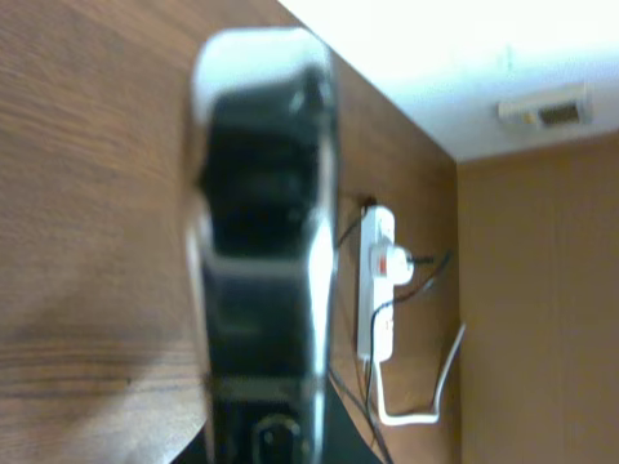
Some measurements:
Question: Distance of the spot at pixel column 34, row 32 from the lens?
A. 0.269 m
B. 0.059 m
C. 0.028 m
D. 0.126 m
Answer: A

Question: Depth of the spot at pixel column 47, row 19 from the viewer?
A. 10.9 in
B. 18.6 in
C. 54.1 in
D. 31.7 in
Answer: A

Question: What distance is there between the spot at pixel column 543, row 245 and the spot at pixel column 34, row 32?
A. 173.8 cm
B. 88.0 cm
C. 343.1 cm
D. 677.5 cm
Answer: B

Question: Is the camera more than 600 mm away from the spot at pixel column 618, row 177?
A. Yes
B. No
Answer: A

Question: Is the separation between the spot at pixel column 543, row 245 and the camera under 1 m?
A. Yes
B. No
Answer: A

